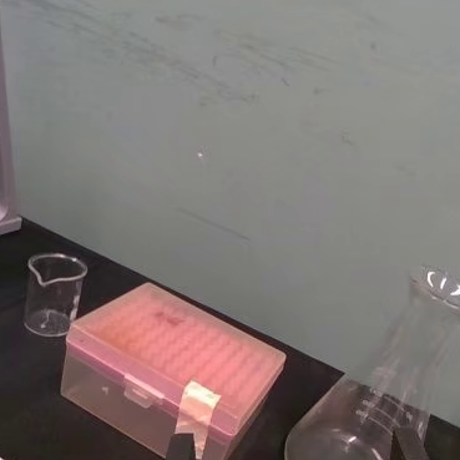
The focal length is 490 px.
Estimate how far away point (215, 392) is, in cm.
27.8
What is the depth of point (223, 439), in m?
0.266
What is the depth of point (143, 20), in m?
0.661
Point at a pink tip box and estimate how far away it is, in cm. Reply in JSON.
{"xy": [145, 347], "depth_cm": 29.6}
